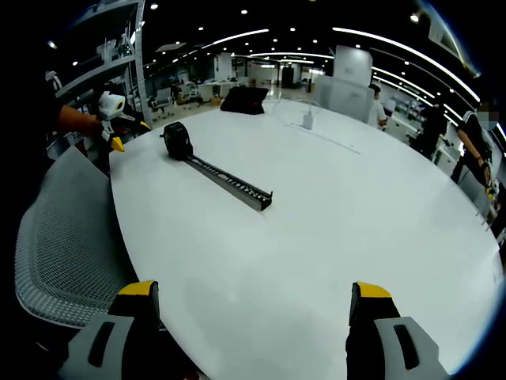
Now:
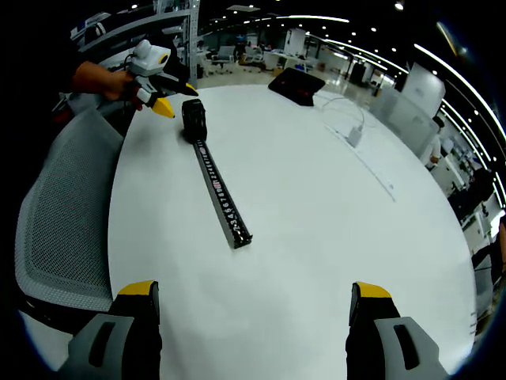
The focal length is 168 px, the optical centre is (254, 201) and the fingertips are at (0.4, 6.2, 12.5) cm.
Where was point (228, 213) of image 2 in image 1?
[243, 188]
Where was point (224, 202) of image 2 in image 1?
[236, 183]
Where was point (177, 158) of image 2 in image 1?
[174, 172]
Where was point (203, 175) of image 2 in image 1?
[207, 176]
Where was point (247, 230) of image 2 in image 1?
[265, 193]
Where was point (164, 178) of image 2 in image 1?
[168, 190]
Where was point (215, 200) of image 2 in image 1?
[227, 186]
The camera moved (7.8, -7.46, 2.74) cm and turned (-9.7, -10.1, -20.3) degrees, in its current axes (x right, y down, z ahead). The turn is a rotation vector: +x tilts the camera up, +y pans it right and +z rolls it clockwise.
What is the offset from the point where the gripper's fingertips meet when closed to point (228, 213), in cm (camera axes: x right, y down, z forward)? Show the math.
Match in image 1: (243, 188)
Lens distortion: small
Corrected for the turn = (243, 188) rotated by (9.7, 10.1, 20.3) degrees = (283, 161)
Shift in x = 283 - 228 = 55 px
Pixels from centre = 283 - 254 = 29 px
Depth = (focal length · move right - pixels from centre · move ahead) / shift = (168 · 7.8 - 29 · 2.74) / 55 = (1310.4 - 79.46) / 55 = 1230.94 / 55 = 22.4 cm
Right of the camera = (x - centre x) · depth / focal length = (228 - 254) · 22.4 / 168 = -3.5 cm
Down from the camera = (y - centre y) · depth / focal length = (213 - 201) · 22.4 / 168 = 1.6 cm
Offset = (right, down, depth) - fingertips = (-3.5, 1.6, 22.4) - (0.4, 6.2, 12.5) = (-3.9, -4.6, 9.9) cm
Would the fingertips close on that exact spot? no
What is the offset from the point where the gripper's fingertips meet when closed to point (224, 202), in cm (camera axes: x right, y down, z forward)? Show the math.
Match in image 1: (236, 183)
Lens distortion: small
Corrected for the turn = (236, 183) rotated by (9.7, 10.1, 20.3) degrees = (278, 154)
Shift in x = 278 - 224 = 54 px
Pixels from centre = 278 - 254 = 24 px
Depth = (focal length · move right - pixels from centre · move ahead) / shift = (168 · 7.8 - 24 · 2.74) / 54 = (1310.4 - 65.76) / 54 = 1244.64 / 54 = 23.0 cm
Right of the camera = (x - centre x) · depth / focal length = (224 - 254) · 23.0 / 168 = -4.1 cm
Down from the camera = (y - centre y) · depth / focal length = (202 - 201) · 23.0 / 168 = 0.1 cm
Offset = (right, down, depth) - fingertips = (-4.1, 0.1, 23.0) - (0.4, 6.2, 12.5) = (-4.5, -6.1, 10.5) cm
Would the fingertips close on that exact spot? no
